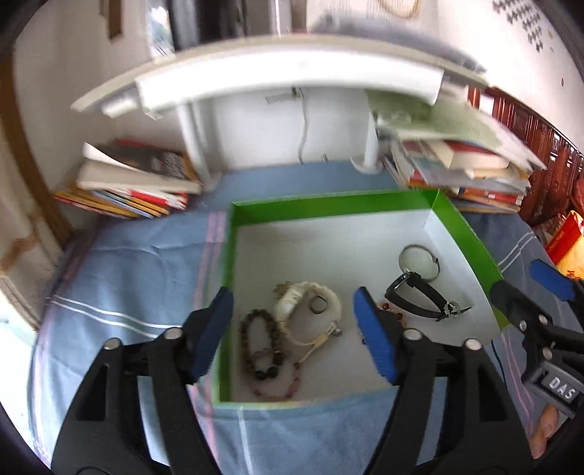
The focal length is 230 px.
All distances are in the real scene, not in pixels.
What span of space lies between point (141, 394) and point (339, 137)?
0.549 m

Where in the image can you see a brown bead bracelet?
(261, 340)

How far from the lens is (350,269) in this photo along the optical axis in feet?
0.859

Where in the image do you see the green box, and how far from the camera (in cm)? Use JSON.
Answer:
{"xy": [329, 208], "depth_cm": 25.7}

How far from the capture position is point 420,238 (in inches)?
11.35

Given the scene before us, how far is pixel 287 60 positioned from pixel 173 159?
34.6cm

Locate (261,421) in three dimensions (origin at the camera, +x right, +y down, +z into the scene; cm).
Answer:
(-2.6, 16.7, 14.5)

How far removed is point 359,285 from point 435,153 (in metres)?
0.209

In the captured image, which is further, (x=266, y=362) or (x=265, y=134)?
(x=265, y=134)

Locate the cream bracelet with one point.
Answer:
(310, 300)

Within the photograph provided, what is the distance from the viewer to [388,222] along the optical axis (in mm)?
282

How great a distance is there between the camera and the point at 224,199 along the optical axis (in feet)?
1.257

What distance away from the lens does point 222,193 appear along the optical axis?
398mm

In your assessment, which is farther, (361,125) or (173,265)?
(361,125)

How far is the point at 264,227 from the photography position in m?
0.267

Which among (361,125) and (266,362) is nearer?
(266,362)

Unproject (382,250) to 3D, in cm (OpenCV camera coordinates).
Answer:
(11.9, 2.4, 27.9)

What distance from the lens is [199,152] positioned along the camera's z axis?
1.206 ft

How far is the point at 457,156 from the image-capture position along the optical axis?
0.710 ft

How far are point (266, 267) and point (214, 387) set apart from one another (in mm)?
168
